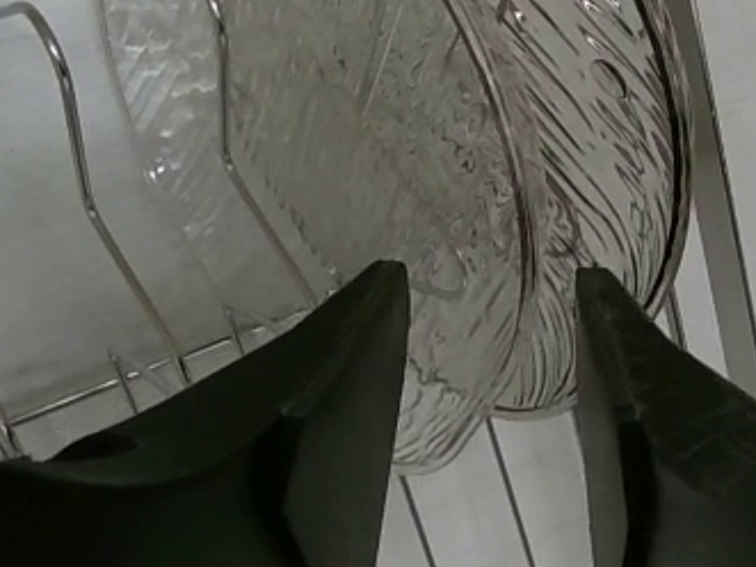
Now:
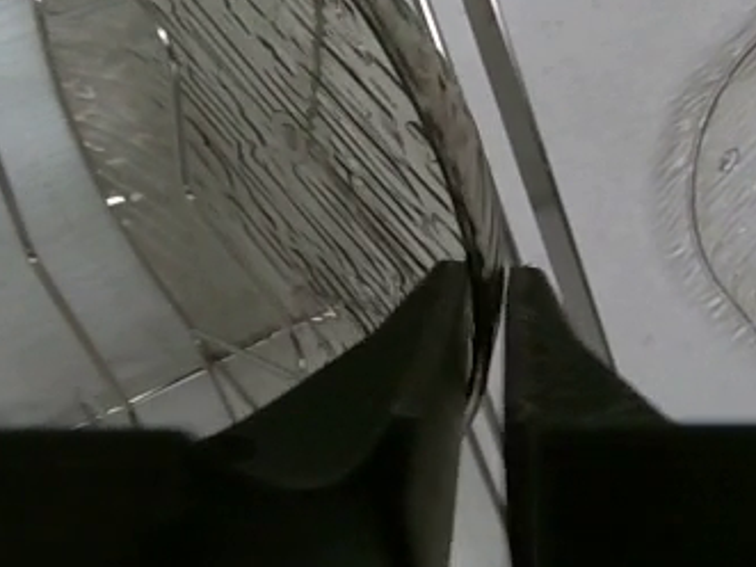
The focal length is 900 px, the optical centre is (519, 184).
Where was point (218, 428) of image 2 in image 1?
on the gripper
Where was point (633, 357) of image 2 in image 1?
moved
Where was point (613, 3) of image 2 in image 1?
out of view
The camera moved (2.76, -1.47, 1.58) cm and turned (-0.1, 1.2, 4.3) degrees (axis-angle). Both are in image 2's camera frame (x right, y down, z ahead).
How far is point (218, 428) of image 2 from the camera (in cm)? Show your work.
Same point in image 1: it moves with the camera, so can't triangulate
Estimated depth ~ 8.0 cm
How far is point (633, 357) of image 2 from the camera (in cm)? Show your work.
Same point in image 1: it moved, so can't triangulate
Estimated depth ~ 10.0 cm
